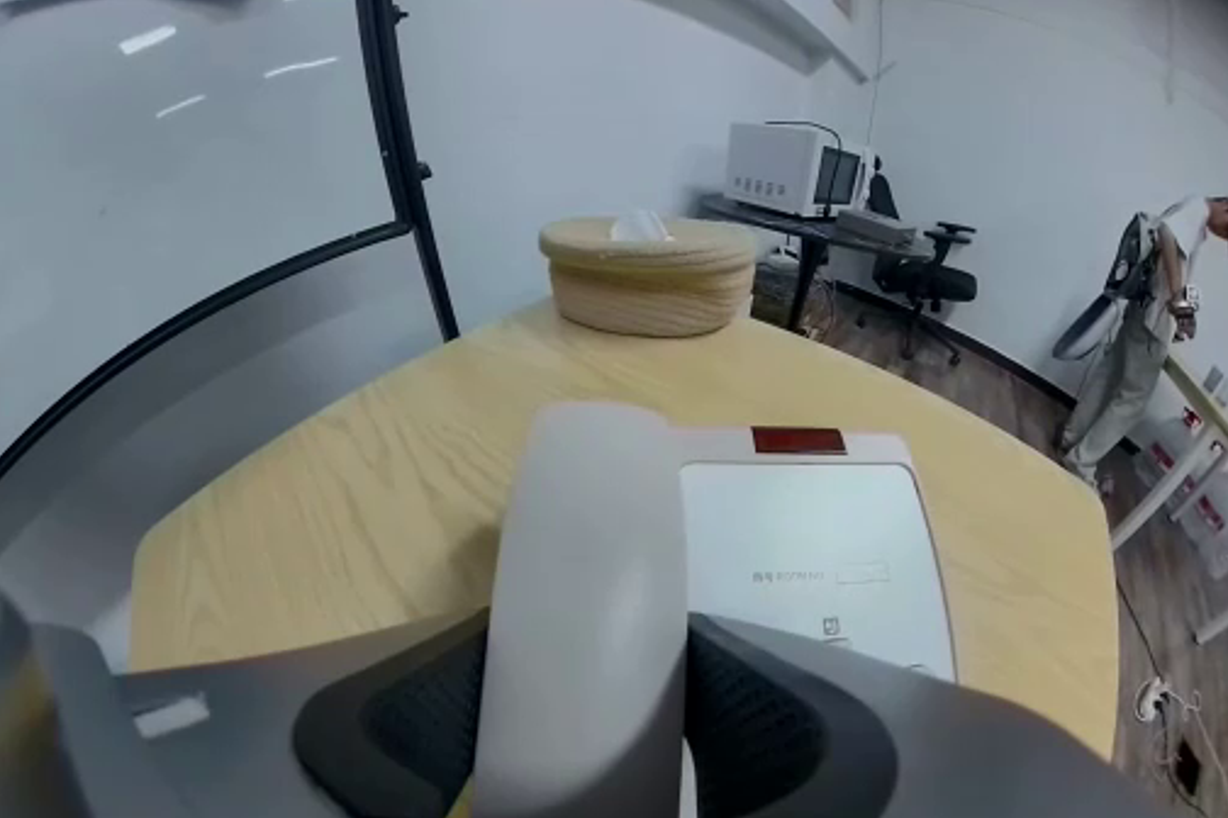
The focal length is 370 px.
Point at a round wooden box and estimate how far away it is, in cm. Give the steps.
Position in the image: (649, 278)
Edge pixels: (645, 337), (648, 237)
Size in pixels = √((648 - 645)² + (337 - 237)²) = 100 px
Physical size ≈ 8.8 cm
Distance from the camera = focal length · physical size / size in pixels = 370 · 8.8 / 100 = 32.6 cm
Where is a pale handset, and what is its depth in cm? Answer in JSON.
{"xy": [588, 639], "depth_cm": 7.7}
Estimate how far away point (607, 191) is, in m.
0.917
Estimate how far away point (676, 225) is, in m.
0.355
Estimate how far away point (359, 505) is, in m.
0.215
